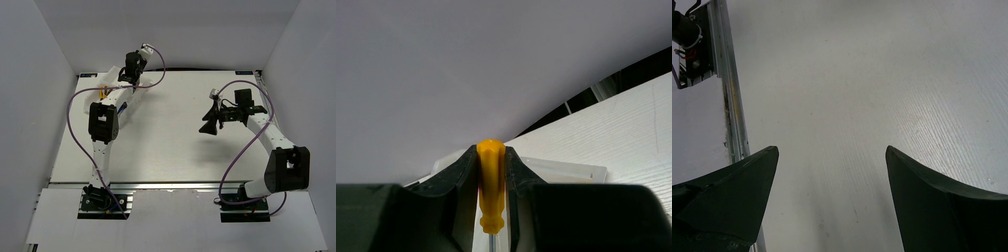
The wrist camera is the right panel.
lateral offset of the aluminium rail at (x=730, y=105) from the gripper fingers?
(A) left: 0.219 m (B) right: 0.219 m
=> (A) left: 0.219 m
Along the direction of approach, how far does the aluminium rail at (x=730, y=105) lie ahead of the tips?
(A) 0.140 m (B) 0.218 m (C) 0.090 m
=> (B) 0.218 m
